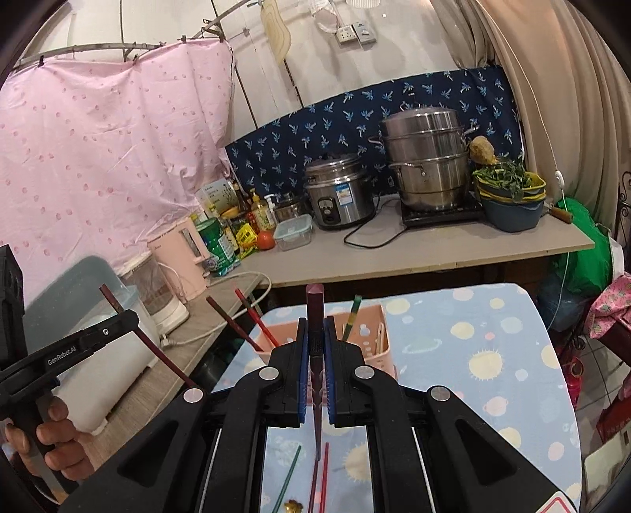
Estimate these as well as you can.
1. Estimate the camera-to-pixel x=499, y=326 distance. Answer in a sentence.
From the lens, pixel x=499, y=326 is about 14.1 inches away.
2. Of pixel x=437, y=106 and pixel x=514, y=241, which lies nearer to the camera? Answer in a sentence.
Weighing pixel x=437, y=106 against pixel x=514, y=241 for camera distance, the nearer is pixel x=514, y=241.
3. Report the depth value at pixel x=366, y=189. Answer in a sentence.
The depth of pixel x=366, y=189 is 34.9 inches.
